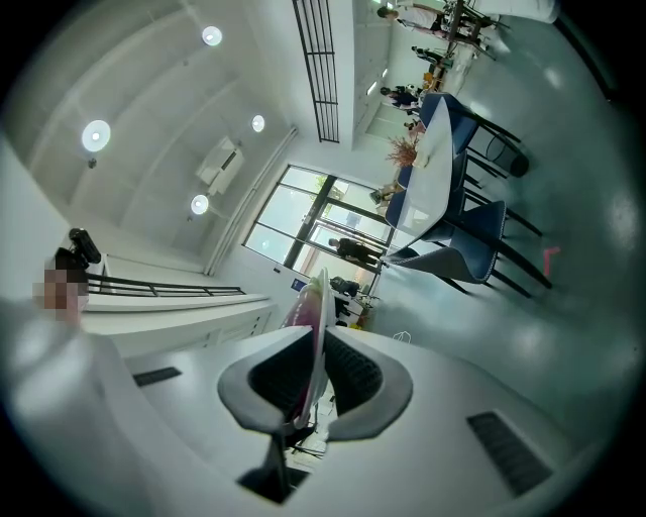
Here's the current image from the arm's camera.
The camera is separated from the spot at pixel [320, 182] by 501 cm.
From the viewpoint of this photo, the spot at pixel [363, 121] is 441 cm away.
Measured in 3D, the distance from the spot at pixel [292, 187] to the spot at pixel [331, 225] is 203 cm.
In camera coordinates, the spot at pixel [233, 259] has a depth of 450 cm.
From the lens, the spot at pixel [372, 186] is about 447 cm away.
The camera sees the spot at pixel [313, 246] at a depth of 458 cm.
